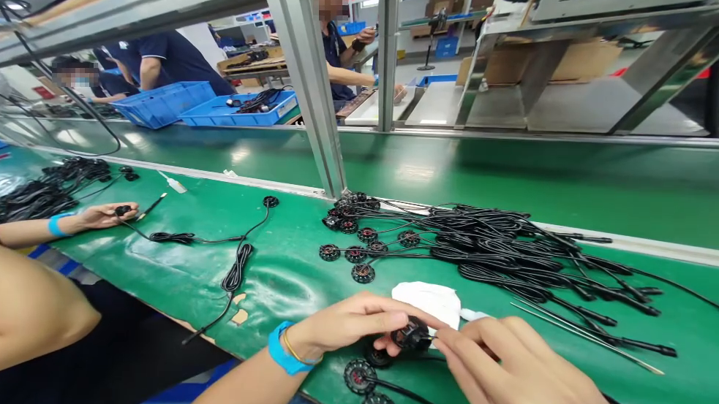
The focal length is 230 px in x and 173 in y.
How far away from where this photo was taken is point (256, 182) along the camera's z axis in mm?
637

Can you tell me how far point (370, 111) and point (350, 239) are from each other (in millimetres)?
977

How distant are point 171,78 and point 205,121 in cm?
80.6

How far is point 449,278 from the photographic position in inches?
15.56

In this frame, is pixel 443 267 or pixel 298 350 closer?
pixel 298 350

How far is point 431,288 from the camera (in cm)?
37.0

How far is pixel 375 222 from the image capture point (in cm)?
49.3

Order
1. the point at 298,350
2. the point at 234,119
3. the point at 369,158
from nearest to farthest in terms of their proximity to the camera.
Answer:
the point at 298,350 → the point at 369,158 → the point at 234,119

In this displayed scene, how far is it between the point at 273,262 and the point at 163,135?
1485mm

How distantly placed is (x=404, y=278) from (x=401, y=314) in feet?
0.53

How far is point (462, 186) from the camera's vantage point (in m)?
0.76

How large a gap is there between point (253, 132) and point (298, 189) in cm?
71.4

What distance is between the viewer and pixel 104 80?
1634mm

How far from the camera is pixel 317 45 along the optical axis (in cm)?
27.5

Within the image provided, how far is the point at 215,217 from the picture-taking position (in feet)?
1.73

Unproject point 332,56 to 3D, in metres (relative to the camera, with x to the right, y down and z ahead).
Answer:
(-0.136, -0.973, 1.110)

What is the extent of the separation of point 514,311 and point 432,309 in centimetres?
11.1

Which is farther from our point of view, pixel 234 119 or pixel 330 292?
pixel 234 119

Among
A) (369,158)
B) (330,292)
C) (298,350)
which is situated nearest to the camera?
(298,350)

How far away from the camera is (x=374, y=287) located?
387mm

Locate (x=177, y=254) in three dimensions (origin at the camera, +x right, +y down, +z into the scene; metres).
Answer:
(-0.394, 0.153, 0.449)

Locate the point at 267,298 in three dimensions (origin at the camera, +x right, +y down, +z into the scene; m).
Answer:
(-0.154, 0.213, 0.372)

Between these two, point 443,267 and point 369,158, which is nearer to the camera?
point 443,267
